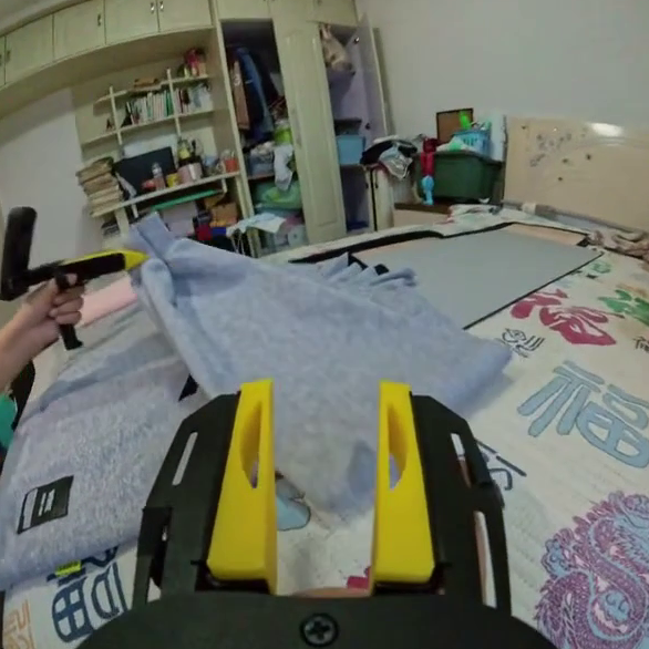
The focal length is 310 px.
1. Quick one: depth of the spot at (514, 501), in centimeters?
The depth is 17.5 cm.
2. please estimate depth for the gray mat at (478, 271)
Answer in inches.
I'd say 25.3 in.
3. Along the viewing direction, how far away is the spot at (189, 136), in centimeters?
261.2 cm, roughly.
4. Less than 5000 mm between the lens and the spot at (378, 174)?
yep
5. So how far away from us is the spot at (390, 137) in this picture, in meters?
About 2.282 m from the camera.
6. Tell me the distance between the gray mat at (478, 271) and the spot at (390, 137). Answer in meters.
They're about 2.144 m apart.
